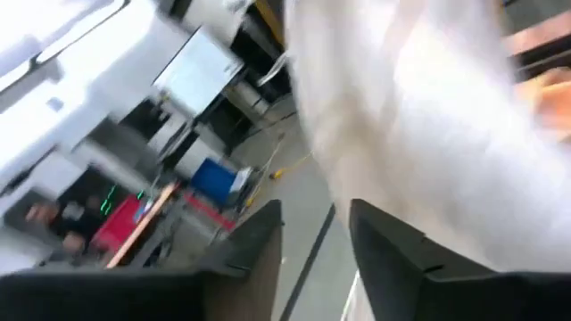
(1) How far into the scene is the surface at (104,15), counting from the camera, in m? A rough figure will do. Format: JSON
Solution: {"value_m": 3.21}
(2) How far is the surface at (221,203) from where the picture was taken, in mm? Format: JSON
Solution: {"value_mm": 3466}
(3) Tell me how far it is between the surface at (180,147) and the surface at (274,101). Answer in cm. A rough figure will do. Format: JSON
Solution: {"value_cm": 208}
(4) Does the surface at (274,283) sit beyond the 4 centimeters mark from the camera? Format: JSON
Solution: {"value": true}
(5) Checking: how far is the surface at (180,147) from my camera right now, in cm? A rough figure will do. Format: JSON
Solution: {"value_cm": 311}
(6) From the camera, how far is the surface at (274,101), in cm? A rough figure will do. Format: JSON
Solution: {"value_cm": 475}
